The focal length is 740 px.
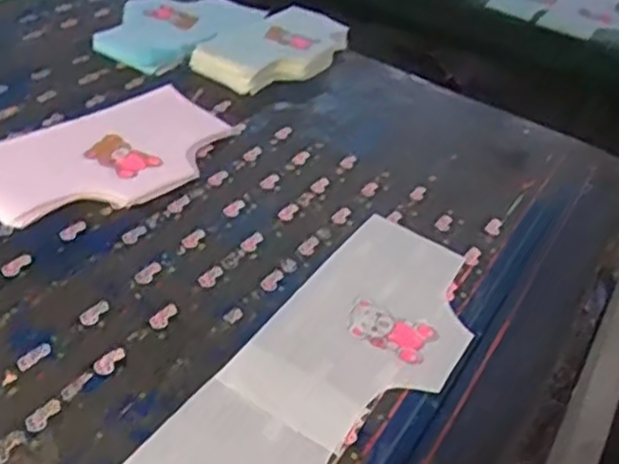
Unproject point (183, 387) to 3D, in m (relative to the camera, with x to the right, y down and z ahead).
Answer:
(-0.109, 0.134, 0.635)

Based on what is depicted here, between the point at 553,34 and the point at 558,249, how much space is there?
3.962 ft

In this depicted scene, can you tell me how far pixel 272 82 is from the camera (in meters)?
1.15

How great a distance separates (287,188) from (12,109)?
0.38 metres

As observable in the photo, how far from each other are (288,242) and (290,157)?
0.19m

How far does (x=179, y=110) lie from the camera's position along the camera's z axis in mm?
995

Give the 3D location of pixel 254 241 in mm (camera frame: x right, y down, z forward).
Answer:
(-61, 10, 819)

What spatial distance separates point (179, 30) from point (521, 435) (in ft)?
2.75

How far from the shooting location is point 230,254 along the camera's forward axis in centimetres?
79.7

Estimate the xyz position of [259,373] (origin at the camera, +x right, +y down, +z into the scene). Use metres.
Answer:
(-0.045, 0.126, 0.662)

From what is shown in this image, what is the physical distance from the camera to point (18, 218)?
30.48 inches

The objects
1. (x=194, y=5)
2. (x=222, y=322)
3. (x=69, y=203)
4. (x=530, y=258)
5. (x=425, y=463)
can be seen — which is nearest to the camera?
(x=425, y=463)

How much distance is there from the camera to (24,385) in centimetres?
60.5

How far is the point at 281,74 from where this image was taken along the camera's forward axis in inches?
46.07

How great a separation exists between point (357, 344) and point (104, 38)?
75.6cm

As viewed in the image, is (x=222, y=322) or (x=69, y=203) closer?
(x=222, y=322)

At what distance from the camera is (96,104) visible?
101.5 centimetres

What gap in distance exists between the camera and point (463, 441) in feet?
2.29

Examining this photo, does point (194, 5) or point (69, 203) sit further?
point (194, 5)

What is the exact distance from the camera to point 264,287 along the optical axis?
0.76 metres

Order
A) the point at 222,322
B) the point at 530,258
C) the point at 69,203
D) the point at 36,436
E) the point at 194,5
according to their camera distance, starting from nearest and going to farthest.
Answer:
the point at 36,436 → the point at 222,322 → the point at 69,203 → the point at 530,258 → the point at 194,5

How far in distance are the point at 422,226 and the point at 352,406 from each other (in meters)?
0.31

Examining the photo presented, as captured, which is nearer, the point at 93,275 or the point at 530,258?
the point at 93,275
